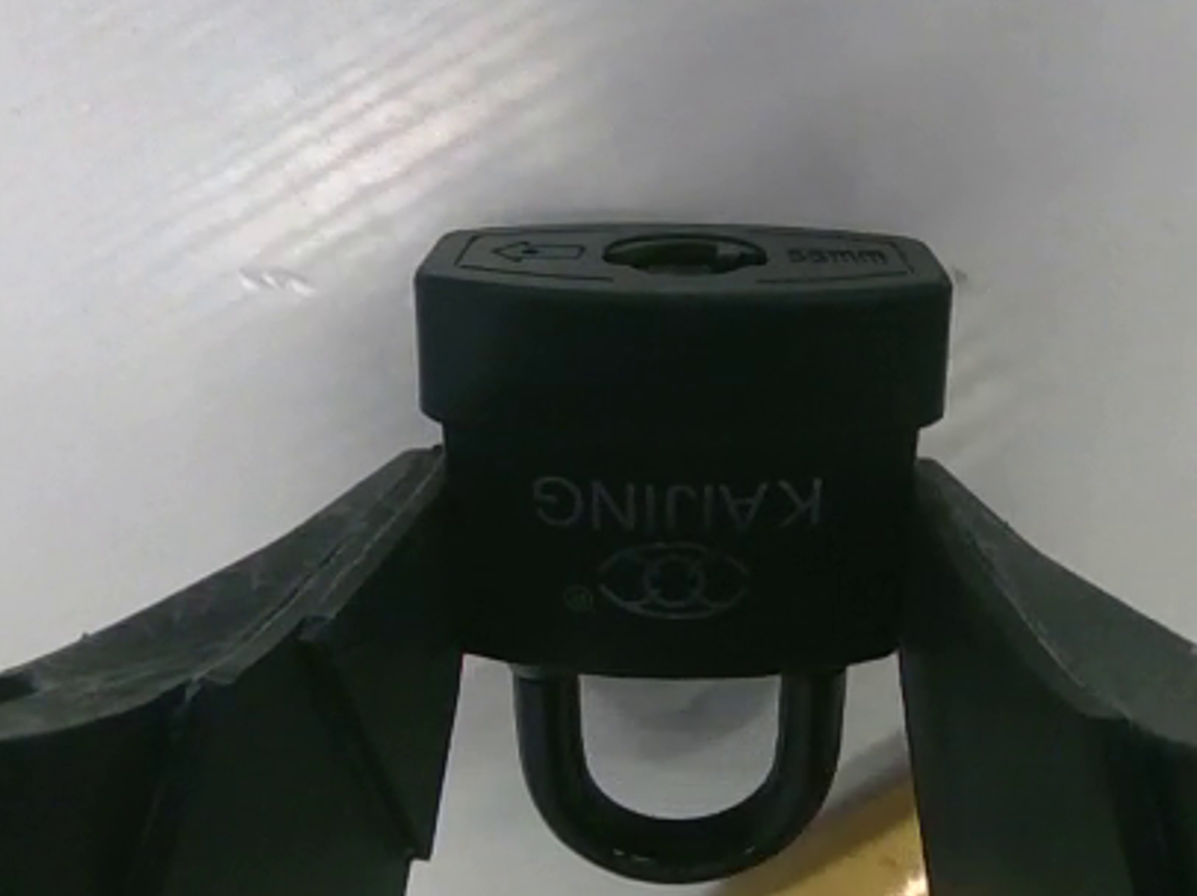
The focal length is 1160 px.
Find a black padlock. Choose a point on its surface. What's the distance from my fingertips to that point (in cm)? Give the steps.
Where the fingertips would meet: pixel (684, 473), depth ≈ 15.0 cm
Black padlock: pixel (685, 411), depth ≈ 11.8 cm
Ahead = object depth - fingertip depth = 11.8 - 15.0 = -3.2 cm
Right of the fingertips ≈ 0.1 cm
Down from the fingertips ≈ -1.0 cm
Total distance = √(ahead² + right² + down²) = √((-3.2)² + 0.1² + (-1.0)²) = 3.4 cm
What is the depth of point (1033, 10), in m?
0.150
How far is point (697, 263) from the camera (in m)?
0.132
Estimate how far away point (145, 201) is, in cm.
15.2
